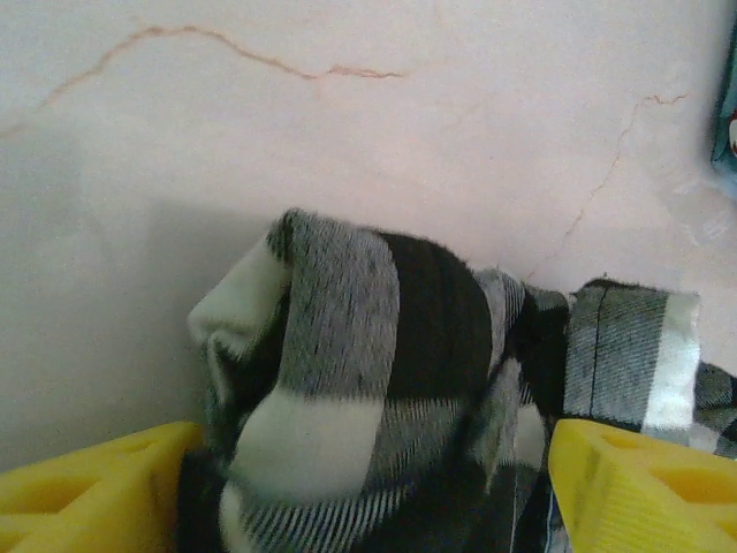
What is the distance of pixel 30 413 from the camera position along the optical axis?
87mm

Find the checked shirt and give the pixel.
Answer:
(346,369)

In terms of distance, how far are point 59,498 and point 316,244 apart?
2.27 inches

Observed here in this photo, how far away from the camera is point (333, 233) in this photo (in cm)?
7.1

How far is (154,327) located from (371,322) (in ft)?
0.179

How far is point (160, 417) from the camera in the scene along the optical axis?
0.337ft

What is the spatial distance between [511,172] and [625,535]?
13.1cm

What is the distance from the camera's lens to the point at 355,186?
0.127 meters

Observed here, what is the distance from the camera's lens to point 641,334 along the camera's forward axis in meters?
0.111

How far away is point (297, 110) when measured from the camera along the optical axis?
0.371 ft

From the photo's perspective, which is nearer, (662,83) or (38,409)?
(38,409)

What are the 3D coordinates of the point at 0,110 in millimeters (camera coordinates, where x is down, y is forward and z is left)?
(-29, 78, 64)

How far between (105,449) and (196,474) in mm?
16

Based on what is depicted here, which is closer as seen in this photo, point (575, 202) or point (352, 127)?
point (352, 127)

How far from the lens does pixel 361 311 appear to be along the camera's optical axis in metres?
0.072

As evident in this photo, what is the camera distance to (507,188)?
172 millimetres

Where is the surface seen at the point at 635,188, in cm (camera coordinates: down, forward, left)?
(-4.7, 24.3, -14.4)

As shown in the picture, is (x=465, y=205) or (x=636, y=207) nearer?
(x=465, y=205)
